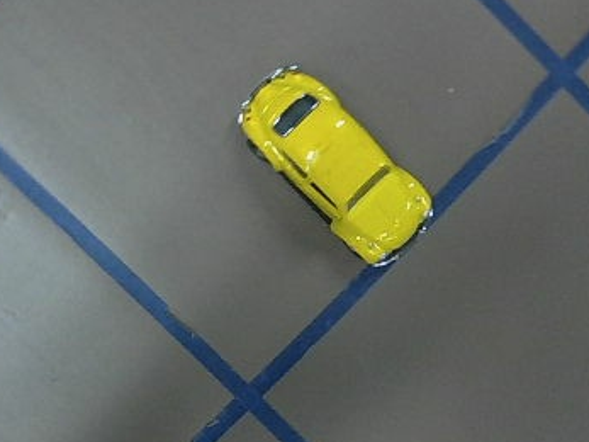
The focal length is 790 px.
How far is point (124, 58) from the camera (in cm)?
36.9
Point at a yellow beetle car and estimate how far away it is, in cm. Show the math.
Position in the image: (297, 126)
Opposite edges: (258, 86), (410, 239)
Size in pixels = sqrt((410 - 258)^2 + (239 - 86)^2) = 216 px
Real size ≈ 9.9 cm
Distance = focal length * real size / size in pixels = 790 * 9.9 / 216 = 36.2 cm
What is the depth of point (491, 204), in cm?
38.2
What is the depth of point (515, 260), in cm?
38.6
